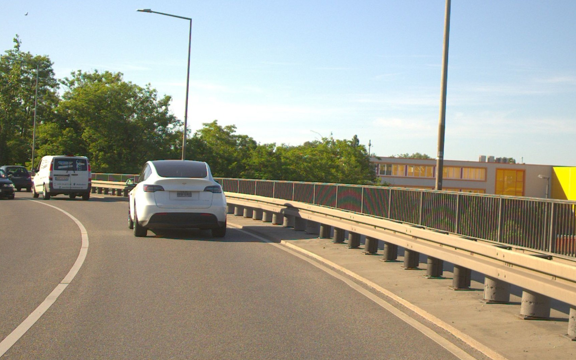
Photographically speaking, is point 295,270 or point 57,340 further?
point 295,270

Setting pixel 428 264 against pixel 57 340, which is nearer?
pixel 57 340

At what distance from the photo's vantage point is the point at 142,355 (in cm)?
920

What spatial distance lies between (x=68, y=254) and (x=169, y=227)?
4520mm

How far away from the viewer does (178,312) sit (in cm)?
1203

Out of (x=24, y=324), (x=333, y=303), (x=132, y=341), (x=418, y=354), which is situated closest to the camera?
(x=418, y=354)

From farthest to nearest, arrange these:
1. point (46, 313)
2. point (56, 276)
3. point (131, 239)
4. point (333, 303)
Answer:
point (131, 239) → point (56, 276) → point (333, 303) → point (46, 313)

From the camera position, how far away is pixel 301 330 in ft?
35.4

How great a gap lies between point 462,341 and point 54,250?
1111 centimetres

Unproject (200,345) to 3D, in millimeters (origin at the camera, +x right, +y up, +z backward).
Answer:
(-749, -1403, -9836)

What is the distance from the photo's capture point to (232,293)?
1379cm

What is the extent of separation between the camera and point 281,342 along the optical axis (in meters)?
10.0

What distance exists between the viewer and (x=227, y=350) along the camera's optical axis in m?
9.54

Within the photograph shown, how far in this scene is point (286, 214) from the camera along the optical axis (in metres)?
28.0

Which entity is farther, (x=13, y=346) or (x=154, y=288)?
(x=154, y=288)

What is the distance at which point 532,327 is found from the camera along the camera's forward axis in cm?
1053

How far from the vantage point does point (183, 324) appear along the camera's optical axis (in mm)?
10942

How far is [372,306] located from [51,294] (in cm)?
372

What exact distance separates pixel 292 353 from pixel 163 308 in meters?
3.30

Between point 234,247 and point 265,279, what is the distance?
5837mm

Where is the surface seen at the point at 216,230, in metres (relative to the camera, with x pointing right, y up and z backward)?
(-1.44, -1.01, -23.09)

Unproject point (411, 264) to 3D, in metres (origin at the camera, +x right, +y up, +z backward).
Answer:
(1.82, -1.24, -16.98)

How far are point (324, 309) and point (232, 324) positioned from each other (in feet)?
5.40
